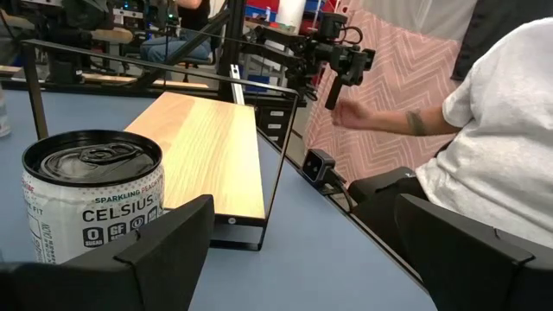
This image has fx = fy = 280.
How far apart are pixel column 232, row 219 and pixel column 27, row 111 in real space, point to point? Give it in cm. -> 38.4 cm
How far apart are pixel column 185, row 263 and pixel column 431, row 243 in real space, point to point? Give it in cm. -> 7.4 cm
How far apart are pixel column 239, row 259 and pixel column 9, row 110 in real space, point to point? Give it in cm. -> 41.8 cm
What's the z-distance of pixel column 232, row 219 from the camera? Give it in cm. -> 27.7 cm
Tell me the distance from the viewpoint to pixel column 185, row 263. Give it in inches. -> 3.2 in
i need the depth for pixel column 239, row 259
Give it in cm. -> 28.3 cm
